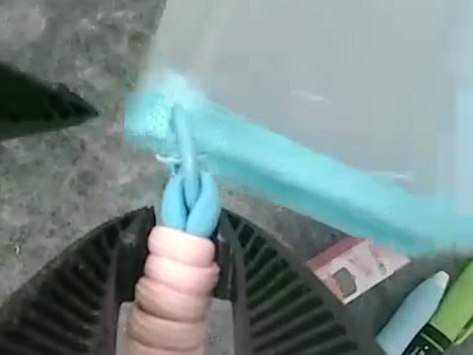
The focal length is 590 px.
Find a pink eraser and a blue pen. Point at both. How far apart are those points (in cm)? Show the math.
Pink eraser: at (358, 268), depth ≈ 21.3 cm
Blue pen: at (412, 315), depth ≈ 22.1 cm
Difference across the image ≈ 3.0 cm
Depth difference = 22.1 - 21.3 = 0.8 cm
Distance = √(difference across the image² + depth difference²) = √(3.0² + 0.8²) = 3.1 cm
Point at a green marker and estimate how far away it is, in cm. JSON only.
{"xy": [468, 298], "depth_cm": 22.4}
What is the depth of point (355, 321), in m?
0.09
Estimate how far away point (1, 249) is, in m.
0.21
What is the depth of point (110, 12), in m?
0.22
